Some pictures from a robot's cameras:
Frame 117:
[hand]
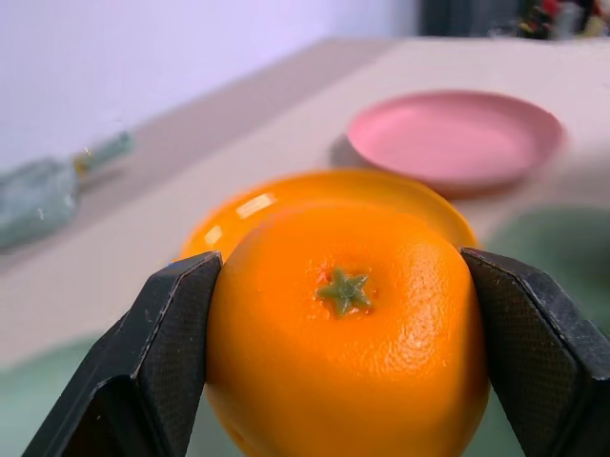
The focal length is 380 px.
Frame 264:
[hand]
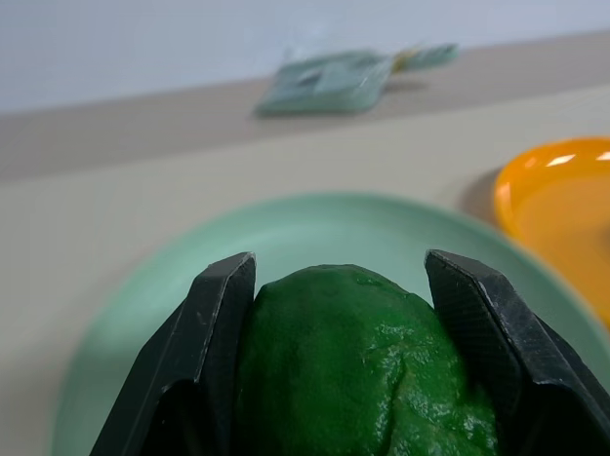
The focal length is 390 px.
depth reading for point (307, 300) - 8.0 cm
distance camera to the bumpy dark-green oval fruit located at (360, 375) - 6.3 cm
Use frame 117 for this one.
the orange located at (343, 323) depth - 7.5 cm
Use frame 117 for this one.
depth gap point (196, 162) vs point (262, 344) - 36.8 cm
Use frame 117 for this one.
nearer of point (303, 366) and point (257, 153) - Point (303, 366)
